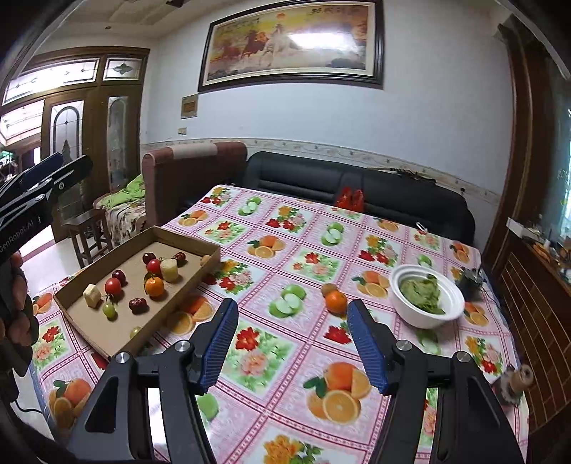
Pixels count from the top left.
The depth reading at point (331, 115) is 1.52 metres.
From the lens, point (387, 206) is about 1.35 metres away.
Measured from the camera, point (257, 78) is 1.59 metres away.
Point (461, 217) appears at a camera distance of 1.17 metres.
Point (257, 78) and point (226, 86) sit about 0.39 metres from each other.
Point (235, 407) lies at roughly 0.19 metres from the camera.
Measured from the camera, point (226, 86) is 1.74 metres away.
